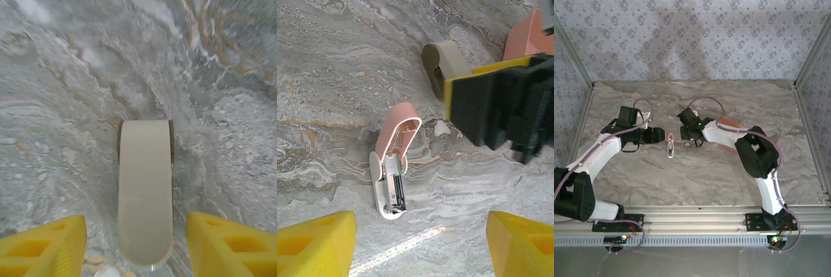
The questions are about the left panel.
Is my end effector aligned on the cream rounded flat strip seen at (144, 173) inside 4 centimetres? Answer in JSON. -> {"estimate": true}
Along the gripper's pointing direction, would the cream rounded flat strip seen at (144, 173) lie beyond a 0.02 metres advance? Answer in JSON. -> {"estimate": false}
